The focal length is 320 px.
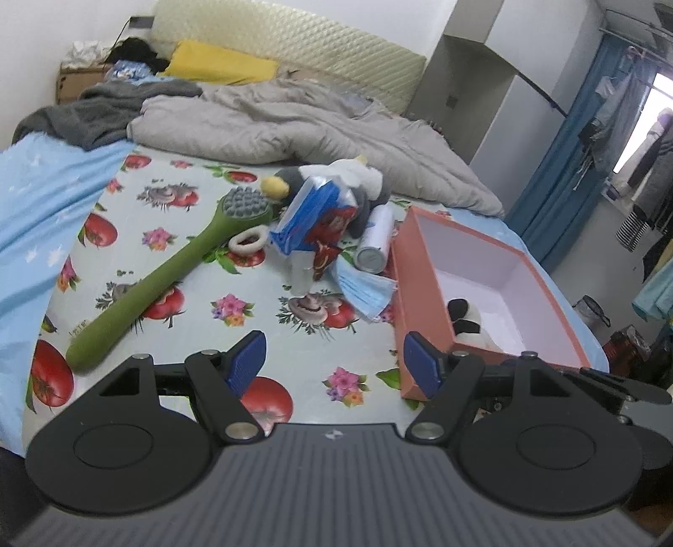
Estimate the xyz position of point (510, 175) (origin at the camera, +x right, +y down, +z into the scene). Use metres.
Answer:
(1.390, -0.708, 2.150)

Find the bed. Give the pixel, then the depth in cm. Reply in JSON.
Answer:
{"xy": [139, 236], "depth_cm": 43.2}

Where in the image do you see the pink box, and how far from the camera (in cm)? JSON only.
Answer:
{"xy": [414, 269], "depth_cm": 47.7}

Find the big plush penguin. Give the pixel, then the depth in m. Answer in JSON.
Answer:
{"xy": [358, 175], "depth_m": 0.662}

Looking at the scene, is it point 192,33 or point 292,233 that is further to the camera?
point 192,33

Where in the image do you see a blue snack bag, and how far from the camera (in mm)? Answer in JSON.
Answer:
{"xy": [316, 211], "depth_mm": 462}

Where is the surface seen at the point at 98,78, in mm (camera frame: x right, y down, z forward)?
(-1253, -987, 1081)

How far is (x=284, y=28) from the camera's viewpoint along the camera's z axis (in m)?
1.515

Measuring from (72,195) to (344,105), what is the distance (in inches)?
39.53

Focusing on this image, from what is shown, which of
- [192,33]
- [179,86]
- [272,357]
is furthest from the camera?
[192,33]

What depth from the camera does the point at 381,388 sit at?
38.2cm

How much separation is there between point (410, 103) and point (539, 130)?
3.427ft

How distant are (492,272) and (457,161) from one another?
78.2 cm

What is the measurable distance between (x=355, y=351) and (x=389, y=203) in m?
0.522

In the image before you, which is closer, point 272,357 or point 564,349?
point 272,357

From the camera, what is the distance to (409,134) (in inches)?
50.52

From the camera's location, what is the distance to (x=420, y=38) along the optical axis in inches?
68.91

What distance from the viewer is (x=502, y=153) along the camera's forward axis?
199.1 cm

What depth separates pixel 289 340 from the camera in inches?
15.73

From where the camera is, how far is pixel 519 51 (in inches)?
55.43

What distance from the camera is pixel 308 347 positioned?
40.1cm
